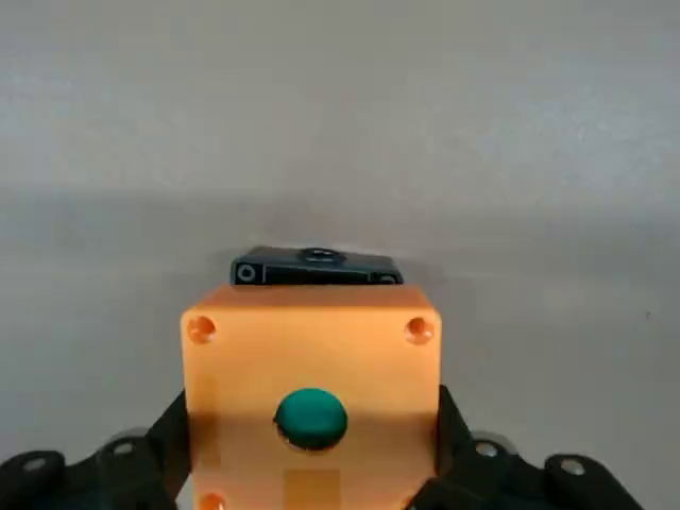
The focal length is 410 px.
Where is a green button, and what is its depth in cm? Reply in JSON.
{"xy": [311, 415], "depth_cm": 12.5}
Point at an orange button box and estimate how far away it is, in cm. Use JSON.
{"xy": [311, 361], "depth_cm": 12.2}
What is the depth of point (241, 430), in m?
0.125
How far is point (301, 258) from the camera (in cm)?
17.6
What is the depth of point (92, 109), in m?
0.185
